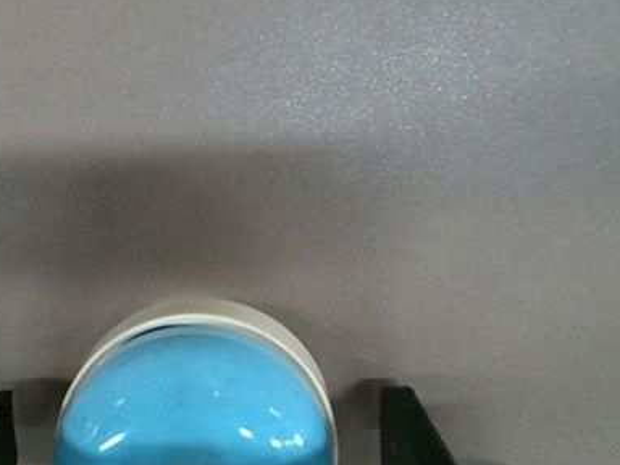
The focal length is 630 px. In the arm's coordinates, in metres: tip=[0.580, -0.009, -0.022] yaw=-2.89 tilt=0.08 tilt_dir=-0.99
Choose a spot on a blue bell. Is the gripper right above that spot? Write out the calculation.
Blue bell: at (194, 441)
Going straight down, the gripper lands at: (196, 401)
Offset right in the image: about 0.003 m
Offset up in the image: about 0.012 m, ignoring height (the point only appears below the landing spot because of the viewpoint)
Image right, in the arm's axes = (cos(yaw), sin(yaw)) = (cos(-2.89), sin(-2.89)) = (-0.969, -0.249)
Image up, in the arm's axes = (-sin(yaw), cos(yaw)) = (0.249, -0.969)
Move = offset right * image right + offset up * image up = 0.003 * (-0.969, -0.249) + 0.012 * (0.249, -0.969) = (0.000, -0.012) m
New position = tip + move = (0.580, -0.009) + (0.000, -0.012) = (0.580, -0.021) m
Distance to move = sqrt(0.000^2 + (-0.012)^2) = 0.012 m
Lined up (within 0.02 m)? 0.012 < 0.02, so yes
